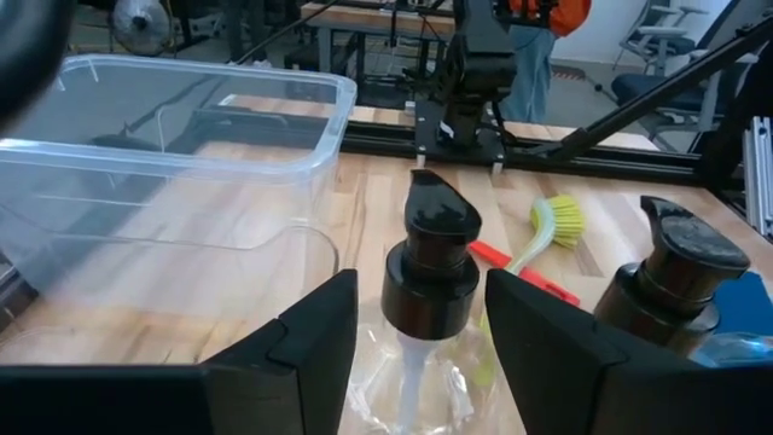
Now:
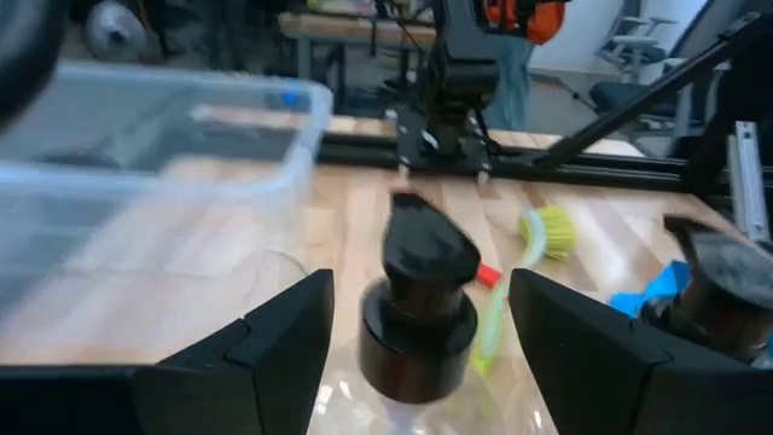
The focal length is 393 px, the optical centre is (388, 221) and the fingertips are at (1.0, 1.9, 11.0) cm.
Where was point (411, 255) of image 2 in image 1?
[427, 218]
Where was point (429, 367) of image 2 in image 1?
[438, 307]
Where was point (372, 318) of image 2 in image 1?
[394, 268]
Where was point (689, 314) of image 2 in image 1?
[652, 275]
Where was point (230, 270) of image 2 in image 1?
[263, 242]
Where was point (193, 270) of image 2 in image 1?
[230, 242]
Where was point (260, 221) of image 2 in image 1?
[291, 199]
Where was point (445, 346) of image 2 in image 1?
[452, 290]
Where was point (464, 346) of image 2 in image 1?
[467, 291]
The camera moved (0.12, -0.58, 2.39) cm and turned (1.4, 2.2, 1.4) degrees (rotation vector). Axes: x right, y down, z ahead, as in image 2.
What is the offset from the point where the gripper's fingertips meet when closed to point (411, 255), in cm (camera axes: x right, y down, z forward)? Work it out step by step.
In image 1: (427, 218)
Lens distortion: small
With the camera's turn undone = (427, 218) rotated by (-1.4, -2.2, -1.4) degrees = (412, 227)
Parallax in y = 227 - 255 = -28 px
Pixels from centre = 227 - 221 = 6 px
Depth = (focal length * move down - pixels from centre * move ahead) / parallax = (393 * (-0.58) - 6 * 2.39) / (-28) = (-227.94 - 14.34) / (-28) = -242.28 / (-28) = 8.7 cm
Right of the camera = (x - centre x) * depth / focal length = (411 - 388) * 8.7 / 393 = 0.5 cm
Down from the camera = (y - centre y) * depth / focal length = (255 - 221) * 8.7 / 393 = 0.8 cm
Offset = (right, down, depth) - fingertips = (0.5, 0.8, 8.7) - (1.0, 1.9, 11.0) = (-0.5, -1.1, -2.3) cm
Would the fingertips close on that exact spot? no
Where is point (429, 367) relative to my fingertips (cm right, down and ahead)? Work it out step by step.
In image 1: (438, 307)
Lens distortion: small
With the camera's turn undone = (438, 307) rotated by (-1.4, -2.2, -1.4) degrees = (425, 316)
Parallax in y = 316 - 367 = -51 px
Pixels from centre = 316 - 221 = 95 px
Depth = (focal length * move down - pixels from centre * move ahead) / parallax = (393 * (-0.58) - 95 * 2.39) / (-51) = (-227.94 - 227.05) / (-51) = -454.99 / (-51) = 8.9 cm
Right of the camera = (x - centre x) * depth / focal length = (429 - 388) * 8.9 / 393 = 0.9 cm
Down from the camera = (y - centre y) * depth / focal length = (367 - 221) * 8.9 / 393 = 3.3 cm
Offset = (right, down, depth) - fingertips = (0.9, 3.3, 8.9) - (1.0, 1.9, 11.0) = (-0.1, 1.4, -2.1) cm
Would the fingertips close on that exact spot? yes
